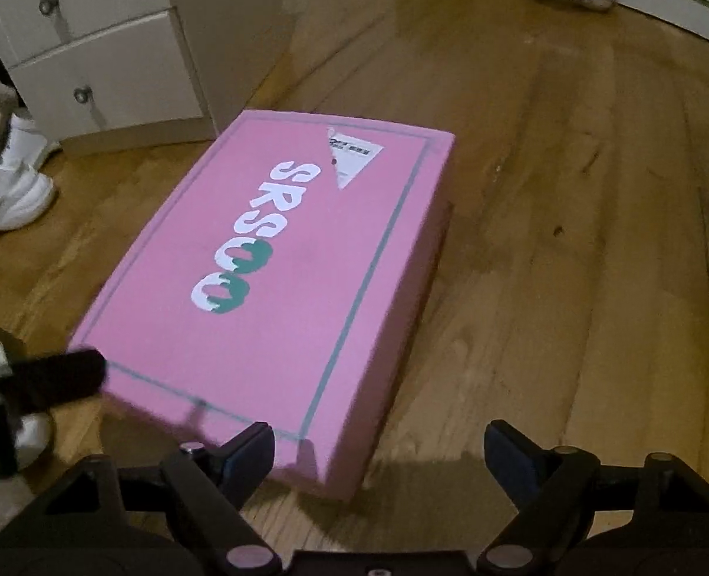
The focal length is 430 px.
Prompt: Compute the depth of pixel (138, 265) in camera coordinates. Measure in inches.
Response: 11.3 inches.

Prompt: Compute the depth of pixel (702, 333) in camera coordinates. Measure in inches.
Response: 12.6 inches.

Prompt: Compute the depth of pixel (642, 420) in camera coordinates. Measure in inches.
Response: 11.2 inches.

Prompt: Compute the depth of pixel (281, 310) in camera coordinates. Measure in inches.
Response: 9.9 inches.

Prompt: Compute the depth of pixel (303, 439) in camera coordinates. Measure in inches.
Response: 8.2 inches.

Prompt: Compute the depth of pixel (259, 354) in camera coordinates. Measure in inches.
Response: 9.4 inches.

